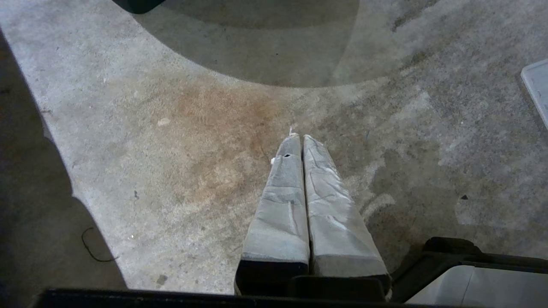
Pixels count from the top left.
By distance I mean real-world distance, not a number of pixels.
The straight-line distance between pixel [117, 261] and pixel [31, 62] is 49.9cm.
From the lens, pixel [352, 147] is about 60.9cm away.
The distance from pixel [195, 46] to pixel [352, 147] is 42.1cm.
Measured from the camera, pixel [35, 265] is 59.2cm away.
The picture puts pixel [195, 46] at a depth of 63.7cm.
